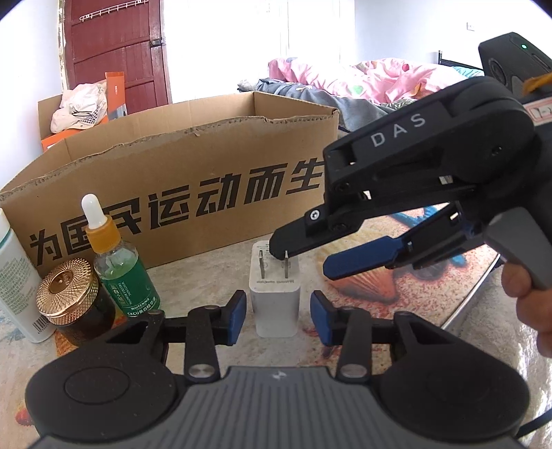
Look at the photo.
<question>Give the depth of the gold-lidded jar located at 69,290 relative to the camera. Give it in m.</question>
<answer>~0.129 m.</answer>
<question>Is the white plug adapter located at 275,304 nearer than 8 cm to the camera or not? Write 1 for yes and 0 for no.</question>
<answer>0</answer>
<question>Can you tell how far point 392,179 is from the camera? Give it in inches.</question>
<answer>~3.0 in.</answer>
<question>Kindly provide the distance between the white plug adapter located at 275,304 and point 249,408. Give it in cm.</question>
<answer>~7.6 cm.</answer>
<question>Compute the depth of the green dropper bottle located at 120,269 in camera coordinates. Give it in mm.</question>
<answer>~134 mm.</answer>
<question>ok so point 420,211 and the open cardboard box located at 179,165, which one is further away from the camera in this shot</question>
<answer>Point 420,211.</answer>
